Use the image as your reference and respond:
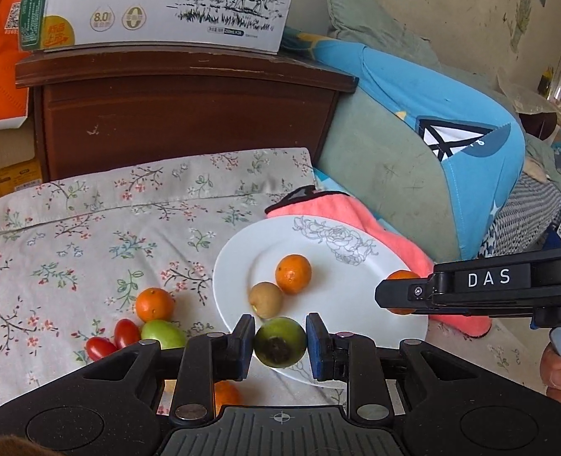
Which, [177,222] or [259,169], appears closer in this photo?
[177,222]

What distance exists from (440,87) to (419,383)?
1.384ft

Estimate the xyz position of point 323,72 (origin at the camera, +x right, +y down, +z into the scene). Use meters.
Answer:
(0.064, -0.237, 0.429)

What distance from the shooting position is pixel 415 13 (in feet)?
2.88

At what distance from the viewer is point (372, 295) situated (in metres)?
0.29

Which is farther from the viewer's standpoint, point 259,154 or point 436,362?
point 259,154

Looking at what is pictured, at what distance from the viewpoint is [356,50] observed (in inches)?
18.57

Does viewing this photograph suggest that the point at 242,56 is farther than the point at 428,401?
Yes

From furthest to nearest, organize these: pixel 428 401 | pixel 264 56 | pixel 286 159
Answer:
pixel 286 159 → pixel 264 56 → pixel 428 401

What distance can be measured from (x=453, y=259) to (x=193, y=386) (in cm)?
42.1

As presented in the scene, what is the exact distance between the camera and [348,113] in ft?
1.66

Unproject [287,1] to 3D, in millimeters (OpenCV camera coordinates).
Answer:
(10, -348, 385)

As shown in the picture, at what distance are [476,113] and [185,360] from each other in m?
0.42

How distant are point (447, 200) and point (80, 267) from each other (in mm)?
441

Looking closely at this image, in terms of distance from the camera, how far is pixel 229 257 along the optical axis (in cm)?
28.5

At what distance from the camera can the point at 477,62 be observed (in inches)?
47.76

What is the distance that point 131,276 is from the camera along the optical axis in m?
0.25

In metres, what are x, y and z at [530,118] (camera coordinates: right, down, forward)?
(1.517, -0.697, 1.351)

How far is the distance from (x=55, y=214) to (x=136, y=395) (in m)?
0.32

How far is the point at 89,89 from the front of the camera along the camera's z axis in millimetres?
278

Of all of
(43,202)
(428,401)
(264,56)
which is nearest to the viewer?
(428,401)

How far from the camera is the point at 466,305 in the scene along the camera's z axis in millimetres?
118

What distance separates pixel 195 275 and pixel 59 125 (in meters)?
0.25
